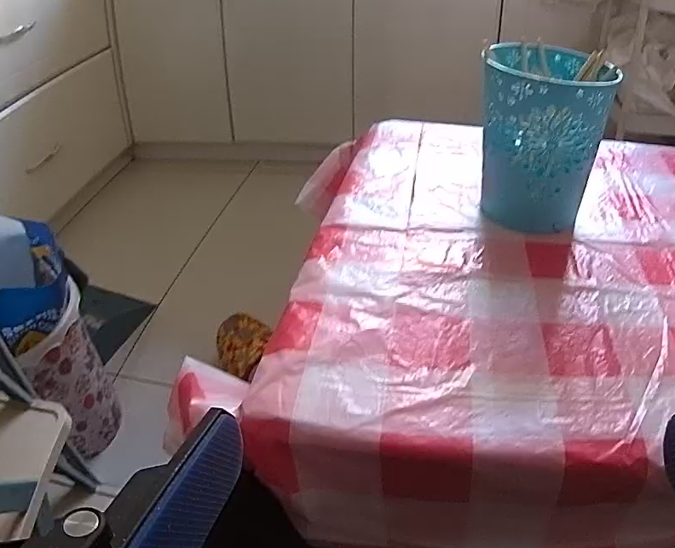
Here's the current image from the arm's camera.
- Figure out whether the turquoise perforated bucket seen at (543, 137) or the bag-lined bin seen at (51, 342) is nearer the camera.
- The turquoise perforated bucket
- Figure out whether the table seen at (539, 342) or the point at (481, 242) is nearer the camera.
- The table seen at (539, 342)
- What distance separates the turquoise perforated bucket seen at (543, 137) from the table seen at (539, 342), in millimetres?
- 185 millimetres
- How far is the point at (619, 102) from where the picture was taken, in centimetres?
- 98 centimetres
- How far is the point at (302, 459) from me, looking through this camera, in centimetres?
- 33 centimetres
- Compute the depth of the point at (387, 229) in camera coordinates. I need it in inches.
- 20 inches
